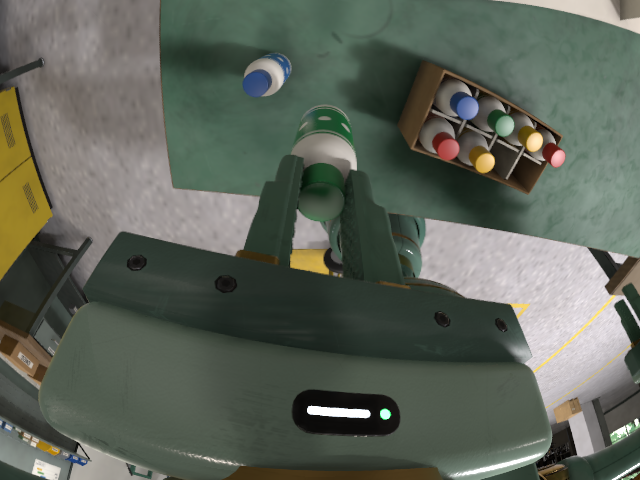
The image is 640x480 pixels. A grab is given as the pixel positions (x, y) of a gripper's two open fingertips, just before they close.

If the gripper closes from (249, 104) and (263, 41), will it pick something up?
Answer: Yes

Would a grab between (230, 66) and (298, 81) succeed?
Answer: Yes

